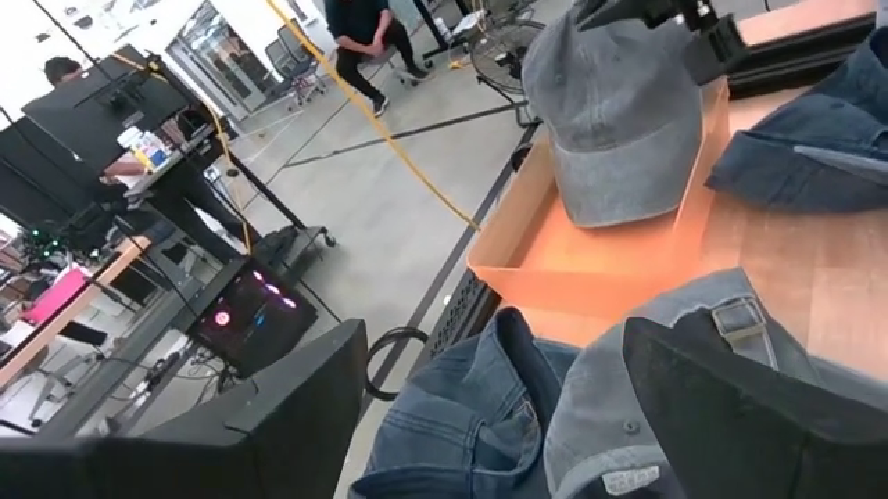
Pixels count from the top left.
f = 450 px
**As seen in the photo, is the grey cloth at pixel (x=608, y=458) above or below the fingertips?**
below

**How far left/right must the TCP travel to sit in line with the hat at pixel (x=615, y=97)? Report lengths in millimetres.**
134 mm right

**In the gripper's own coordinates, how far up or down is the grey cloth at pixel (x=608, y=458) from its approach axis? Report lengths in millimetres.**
119 mm down

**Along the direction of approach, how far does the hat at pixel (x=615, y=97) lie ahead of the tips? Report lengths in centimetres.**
31.6 cm

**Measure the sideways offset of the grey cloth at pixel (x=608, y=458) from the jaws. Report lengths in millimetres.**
71 mm right

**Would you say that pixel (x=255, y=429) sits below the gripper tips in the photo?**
yes

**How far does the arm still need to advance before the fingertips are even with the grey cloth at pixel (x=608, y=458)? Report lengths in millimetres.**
81 mm

